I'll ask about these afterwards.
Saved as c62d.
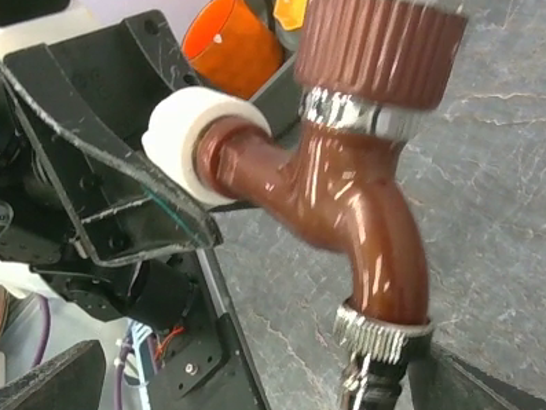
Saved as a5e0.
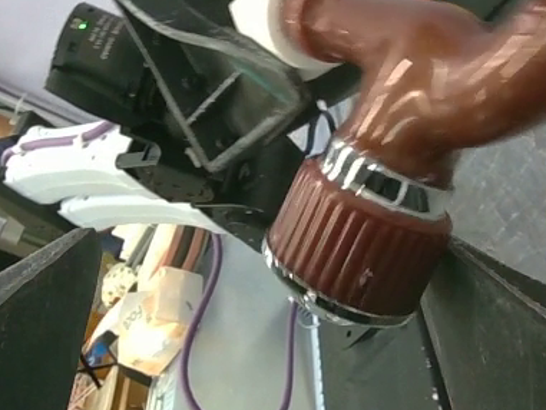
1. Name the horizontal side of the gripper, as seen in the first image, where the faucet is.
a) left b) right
b
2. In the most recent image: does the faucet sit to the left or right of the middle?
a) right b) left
a
